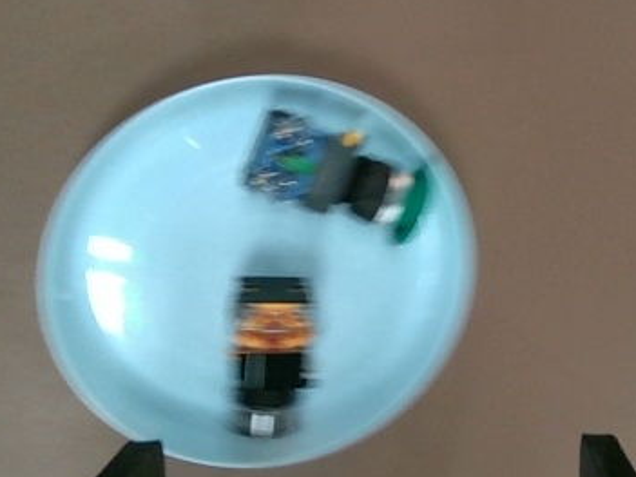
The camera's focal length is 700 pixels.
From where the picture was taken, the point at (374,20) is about 30.4 centimeters away.
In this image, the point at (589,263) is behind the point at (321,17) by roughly 5.8 centimeters.
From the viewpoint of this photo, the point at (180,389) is 34.5 centimeters away.
